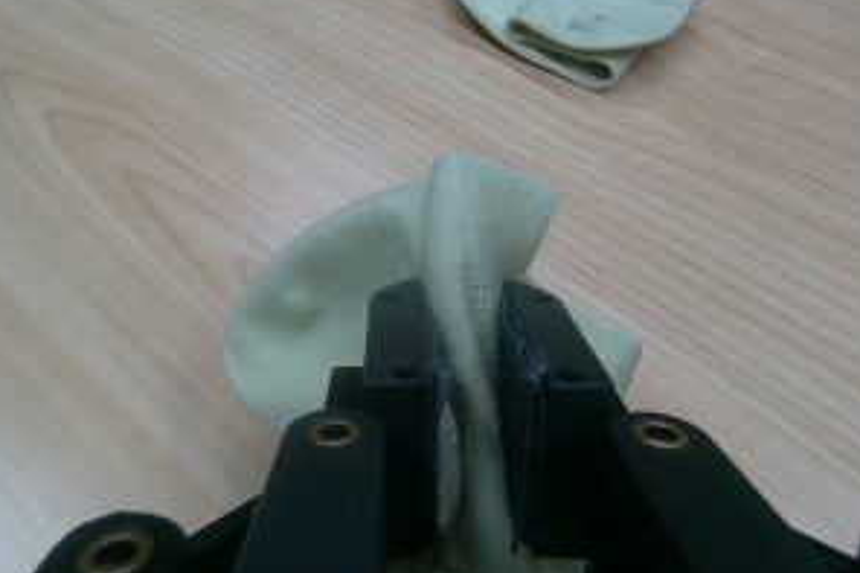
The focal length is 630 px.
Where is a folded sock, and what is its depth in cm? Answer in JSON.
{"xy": [579, 4], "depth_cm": 22.0}
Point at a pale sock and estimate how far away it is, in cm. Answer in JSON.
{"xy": [480, 251], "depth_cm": 10.7}
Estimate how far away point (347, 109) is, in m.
0.205
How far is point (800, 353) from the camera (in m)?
0.163
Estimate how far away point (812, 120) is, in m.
0.212
